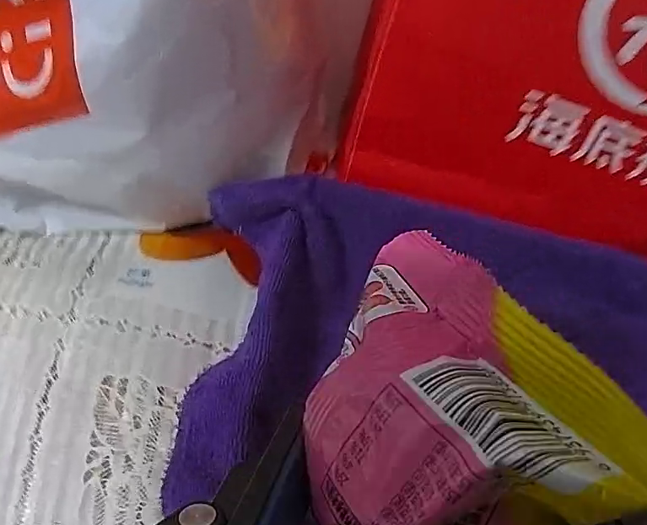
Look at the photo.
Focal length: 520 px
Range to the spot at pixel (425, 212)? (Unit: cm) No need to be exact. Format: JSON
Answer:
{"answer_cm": 23}
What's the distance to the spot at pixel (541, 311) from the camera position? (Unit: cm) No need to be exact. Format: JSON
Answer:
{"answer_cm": 24}
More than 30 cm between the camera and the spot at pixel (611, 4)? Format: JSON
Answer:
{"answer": false}
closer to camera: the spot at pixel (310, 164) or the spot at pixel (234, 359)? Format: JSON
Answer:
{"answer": "spot at pixel (234, 359)"}
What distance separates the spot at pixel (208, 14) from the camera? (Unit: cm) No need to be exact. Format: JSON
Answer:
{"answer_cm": 16}
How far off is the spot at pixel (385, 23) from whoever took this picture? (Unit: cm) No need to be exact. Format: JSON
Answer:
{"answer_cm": 18}
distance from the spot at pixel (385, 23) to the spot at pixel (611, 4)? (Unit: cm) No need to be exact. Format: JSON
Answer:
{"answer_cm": 9}
